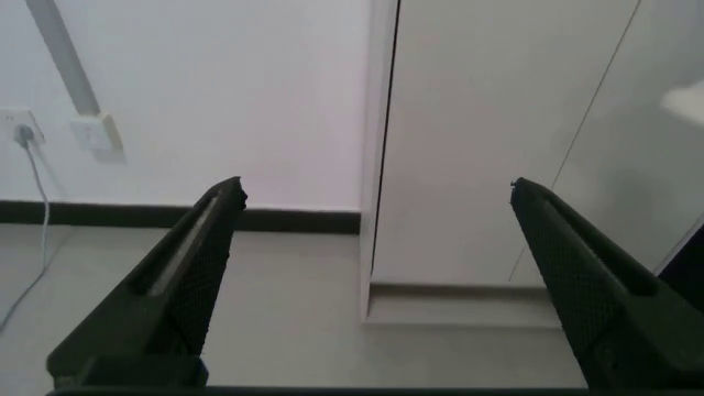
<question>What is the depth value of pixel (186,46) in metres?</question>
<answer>0.698 m</answer>
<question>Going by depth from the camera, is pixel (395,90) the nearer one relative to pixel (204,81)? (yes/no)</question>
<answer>Yes</answer>
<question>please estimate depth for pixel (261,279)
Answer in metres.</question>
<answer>0.836 m</answer>
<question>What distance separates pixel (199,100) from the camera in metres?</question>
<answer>0.759 m</answer>
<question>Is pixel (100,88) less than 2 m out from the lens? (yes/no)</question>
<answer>Yes</answer>
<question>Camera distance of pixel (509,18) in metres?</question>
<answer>0.400 m</answer>
